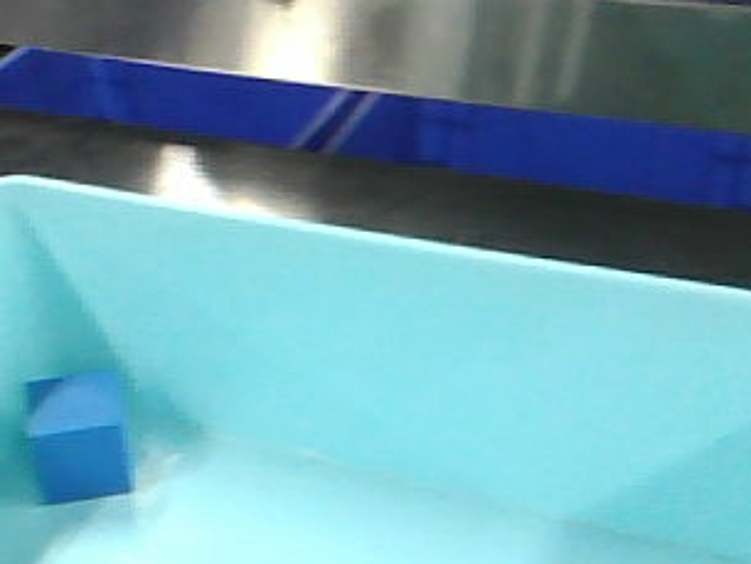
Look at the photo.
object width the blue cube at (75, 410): 3.4 cm
